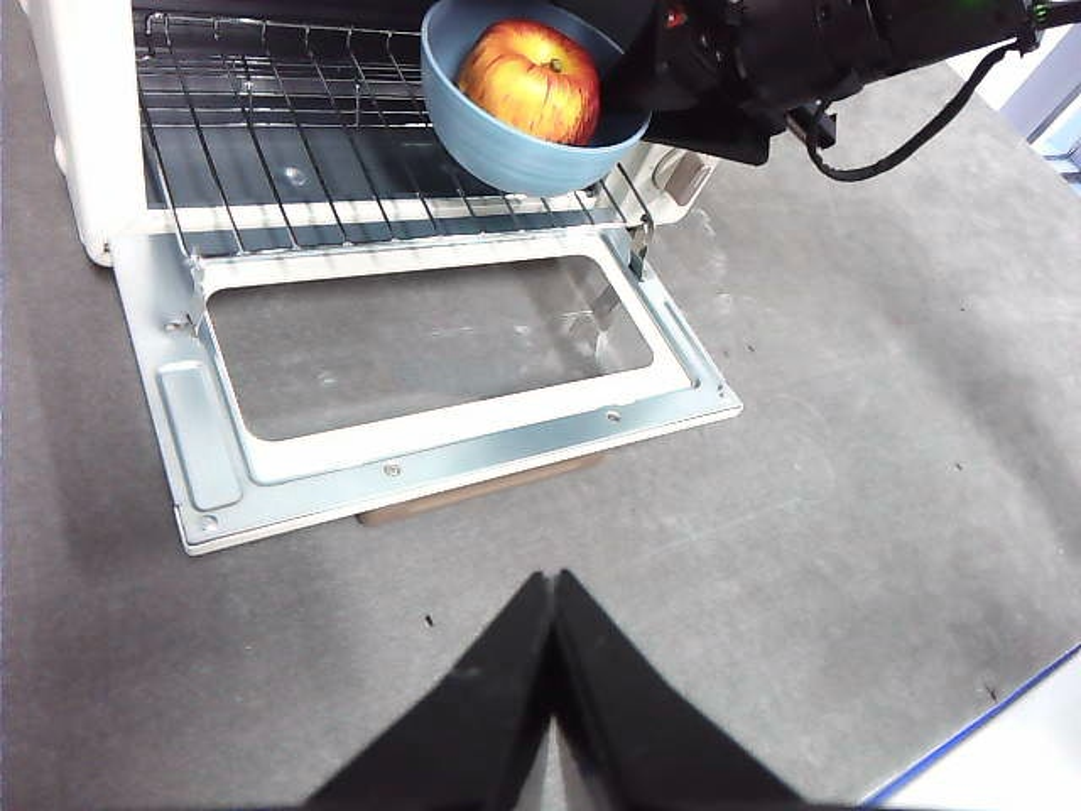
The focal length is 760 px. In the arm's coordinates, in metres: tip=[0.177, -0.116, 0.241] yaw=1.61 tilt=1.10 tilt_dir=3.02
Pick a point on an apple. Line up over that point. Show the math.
Apple: pixel (532, 80)
Where the gripper would land: below the picture
Gap right in the picture ~ 0.009 m
Gap up in the picture ~ 0.295 m
Picture right, in the arm's axes = (cos(yaw), sin(yaw)) = (cos(1.61), sin(1.61)) = (-0.039, 0.999)
Picture up, in the arm's axes = (-sin(yaw), cos(yaw)) = (-0.999, -0.039)
Move = gap right * picture right + gap up * picture up = 0.009 * (-0.039, 0.999) + 0.295 * (-0.999, -0.039) = (-0.295, -0.003) m
New position = tip + move = (0.177, -0.116) + (-0.295, -0.003) = (-0.118, -0.119) m
Distance to move = sqrt((-0.295)**2 + (-0.003)**2) = 0.295 m
Lined up before moving (within 0.02 m)? 0.295 >= 0.02, so no
